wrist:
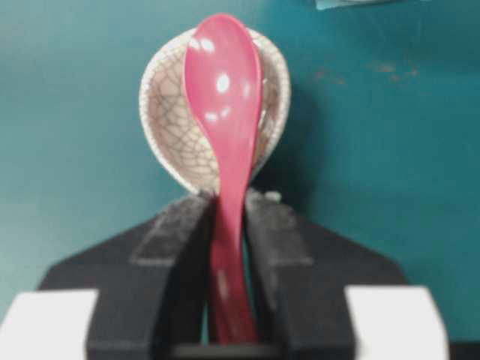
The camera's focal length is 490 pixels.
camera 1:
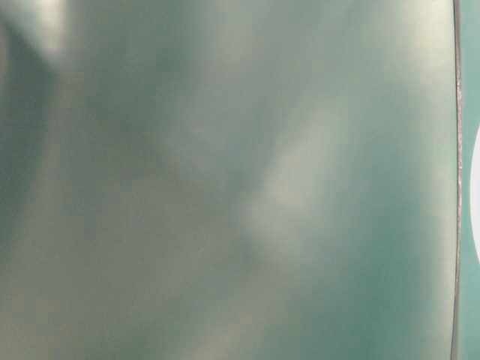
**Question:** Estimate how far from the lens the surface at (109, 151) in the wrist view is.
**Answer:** The surface at (109, 151) in the wrist view lies at roughly 223 millimetres from the camera.

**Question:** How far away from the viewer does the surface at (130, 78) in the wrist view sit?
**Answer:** Measured from the camera, the surface at (130, 78) in the wrist view is 247 millimetres away.

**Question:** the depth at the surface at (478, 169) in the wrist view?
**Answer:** The surface at (478, 169) in the wrist view lies at roughly 199 millimetres from the camera.

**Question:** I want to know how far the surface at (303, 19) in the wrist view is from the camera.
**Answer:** Measured from the camera, the surface at (303, 19) in the wrist view is 258 millimetres away.

